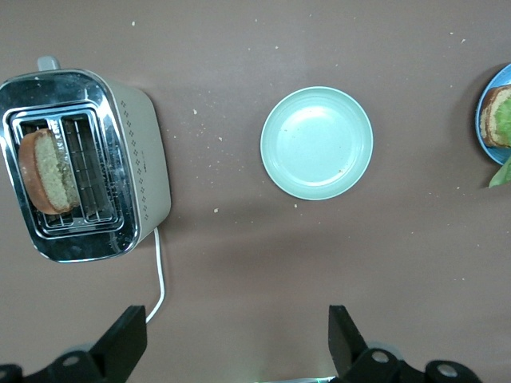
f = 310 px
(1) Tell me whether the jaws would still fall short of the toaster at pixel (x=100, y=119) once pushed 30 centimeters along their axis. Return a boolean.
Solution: false
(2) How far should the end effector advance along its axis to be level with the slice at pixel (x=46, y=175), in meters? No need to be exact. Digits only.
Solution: 0.21
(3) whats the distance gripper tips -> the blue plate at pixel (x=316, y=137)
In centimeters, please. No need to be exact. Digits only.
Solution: 44
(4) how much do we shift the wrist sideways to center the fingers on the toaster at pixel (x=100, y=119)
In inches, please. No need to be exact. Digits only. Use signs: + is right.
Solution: -7
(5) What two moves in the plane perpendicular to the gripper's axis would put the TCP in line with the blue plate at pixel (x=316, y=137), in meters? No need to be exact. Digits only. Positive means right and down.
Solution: [0.12, -0.13]
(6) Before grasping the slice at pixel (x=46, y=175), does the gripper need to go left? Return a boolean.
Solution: true
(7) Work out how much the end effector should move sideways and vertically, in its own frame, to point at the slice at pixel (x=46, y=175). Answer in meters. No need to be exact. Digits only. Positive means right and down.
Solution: [-0.24, -0.07]
